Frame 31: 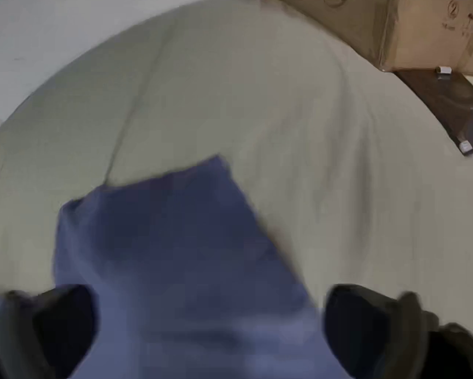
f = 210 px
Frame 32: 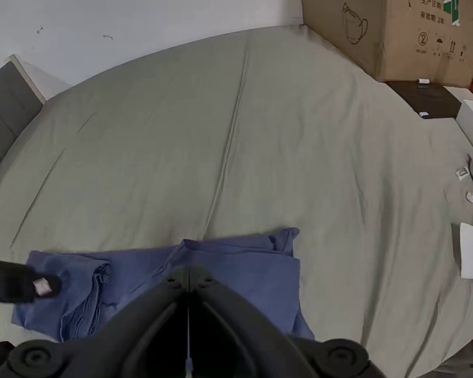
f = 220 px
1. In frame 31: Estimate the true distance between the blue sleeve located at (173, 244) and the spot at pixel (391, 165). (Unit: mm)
223 mm
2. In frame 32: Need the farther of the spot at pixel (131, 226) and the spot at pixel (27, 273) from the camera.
the spot at pixel (131, 226)
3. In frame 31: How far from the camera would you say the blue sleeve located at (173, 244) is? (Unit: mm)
168 mm
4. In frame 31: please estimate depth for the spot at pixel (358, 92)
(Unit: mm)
221 mm
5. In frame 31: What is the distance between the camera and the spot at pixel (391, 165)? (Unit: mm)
175 mm
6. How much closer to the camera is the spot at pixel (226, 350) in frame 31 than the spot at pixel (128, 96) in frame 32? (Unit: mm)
482 mm
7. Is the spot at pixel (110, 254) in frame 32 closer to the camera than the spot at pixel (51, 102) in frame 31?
yes
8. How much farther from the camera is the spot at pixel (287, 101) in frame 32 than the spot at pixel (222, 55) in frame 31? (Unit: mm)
168 mm
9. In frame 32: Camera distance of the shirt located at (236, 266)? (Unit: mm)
259 mm
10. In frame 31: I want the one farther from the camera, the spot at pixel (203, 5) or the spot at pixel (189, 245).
the spot at pixel (203, 5)
